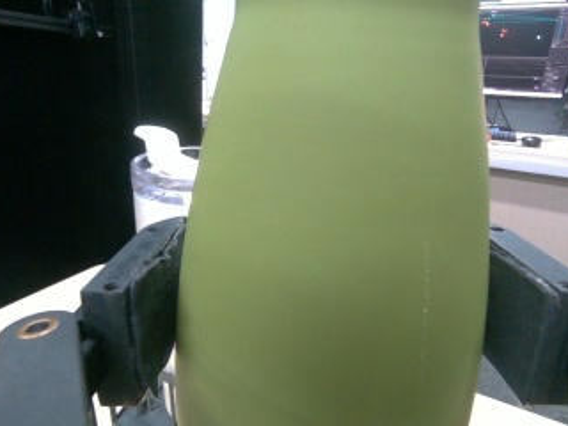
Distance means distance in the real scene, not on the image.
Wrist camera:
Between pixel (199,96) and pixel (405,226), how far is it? Approx. 1500 millimeters
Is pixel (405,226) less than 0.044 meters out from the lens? No
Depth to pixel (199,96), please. Approx. 1454 millimeters
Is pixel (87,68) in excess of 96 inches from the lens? No
